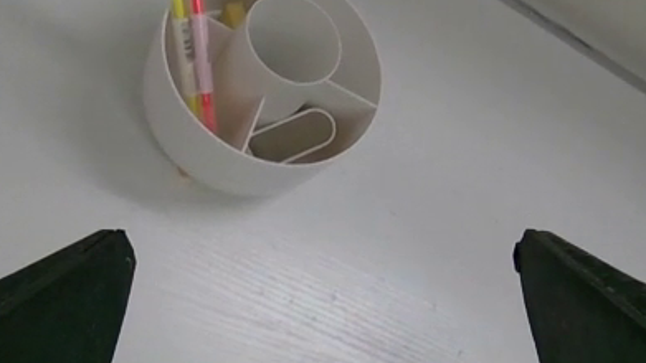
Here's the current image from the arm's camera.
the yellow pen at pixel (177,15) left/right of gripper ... left
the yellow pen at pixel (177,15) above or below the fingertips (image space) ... above
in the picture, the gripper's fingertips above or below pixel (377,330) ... above
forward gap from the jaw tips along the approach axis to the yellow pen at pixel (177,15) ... 23.1 centimetres
